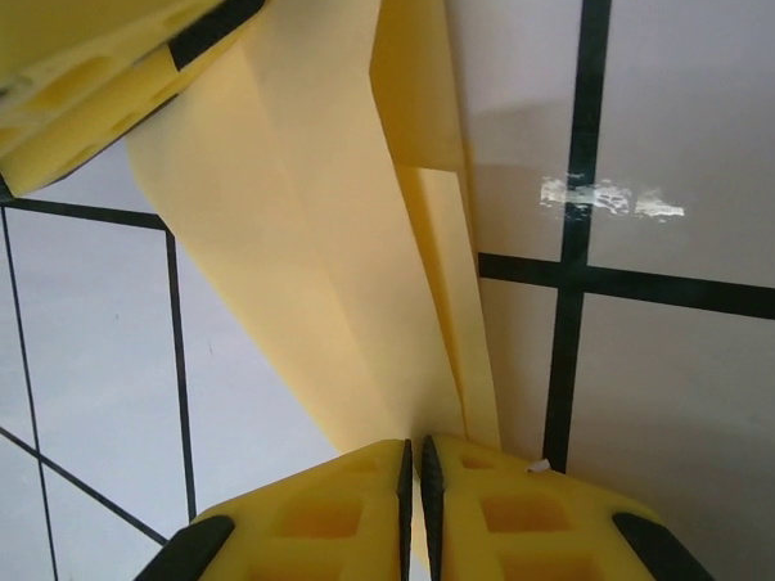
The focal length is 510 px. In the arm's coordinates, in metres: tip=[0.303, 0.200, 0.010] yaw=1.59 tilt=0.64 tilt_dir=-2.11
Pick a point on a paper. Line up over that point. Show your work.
Paper: at (323, 221)
Going straight down, the gripper lands at: (422, 465)
Gap right in the picture ≈ -0.019 m
Gap up in the picture ≈ 0.044 m
Picture right, in the arm's axes = (cos(yaw), sin(yaw)) = (cos(1.59), sin(1.59)) = (-0.019, 1.000)
Picture up, in the arm's axes = (-sin(yaw), cos(yaw)) = (-1.000, -0.019)
Move = gap right × picture right + gap up × picture up = -0.019 × (-0.019, 1.000) + 0.044 × (-1.000, -0.019) = (-0.044, -0.020) m
Goal = tip + move = (0.303, 0.200) + (-0.044, -0.020) = (0.259, 0.180) m
Distance to move = √((-0.044)² + (-0.020)²) = 0.048 m
Lined up already (within 0.02 m)? 0.048 ≥ 0.02, so no
